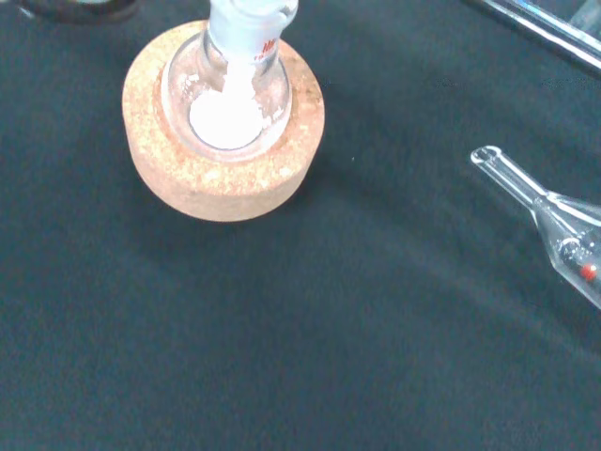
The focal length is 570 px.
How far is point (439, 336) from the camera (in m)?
0.242
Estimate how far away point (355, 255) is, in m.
0.247
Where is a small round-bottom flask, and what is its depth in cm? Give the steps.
Pixel: (226, 89)
Edge pixels: (162, 74), (288, 82)
Size in pixels = sqrt((288 - 162)**2 + (82 - 74)**2) = 126 px
True size ~ 4.7 cm
Distance = focal length * true size / size in pixels = 570 * 4.7 / 126 = 21.3 cm
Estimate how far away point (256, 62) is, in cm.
19.2
